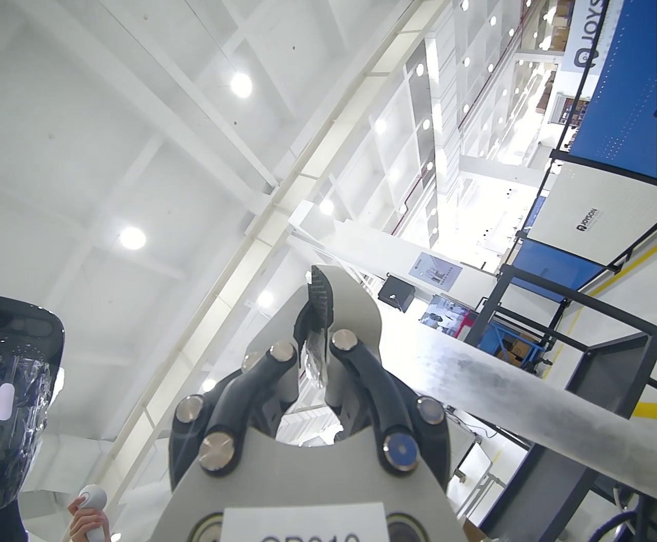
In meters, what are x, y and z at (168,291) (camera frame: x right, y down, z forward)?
(-2.084, 0.338, 3.419)

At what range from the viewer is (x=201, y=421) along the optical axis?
0.067 meters

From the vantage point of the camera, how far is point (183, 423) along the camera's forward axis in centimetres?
6.6

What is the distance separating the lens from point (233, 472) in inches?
2.18

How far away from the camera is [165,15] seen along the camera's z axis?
211.4 cm

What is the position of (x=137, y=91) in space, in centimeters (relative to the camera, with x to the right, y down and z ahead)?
(-173.3, -169.6, 223.3)

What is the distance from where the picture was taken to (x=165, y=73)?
2.371 m

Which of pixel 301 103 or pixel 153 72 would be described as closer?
pixel 153 72

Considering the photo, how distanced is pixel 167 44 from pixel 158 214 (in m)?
1.756

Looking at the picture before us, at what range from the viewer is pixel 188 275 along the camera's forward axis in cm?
349.5

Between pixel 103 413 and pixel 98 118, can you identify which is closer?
pixel 98 118

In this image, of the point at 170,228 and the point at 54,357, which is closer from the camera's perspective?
the point at 54,357

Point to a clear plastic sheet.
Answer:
(487,374)

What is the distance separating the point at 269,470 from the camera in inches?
2.20

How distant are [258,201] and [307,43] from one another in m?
2.109

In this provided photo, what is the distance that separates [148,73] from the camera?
227.5cm

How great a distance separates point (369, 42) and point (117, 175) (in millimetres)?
3644

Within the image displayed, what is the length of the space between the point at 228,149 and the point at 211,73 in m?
0.803
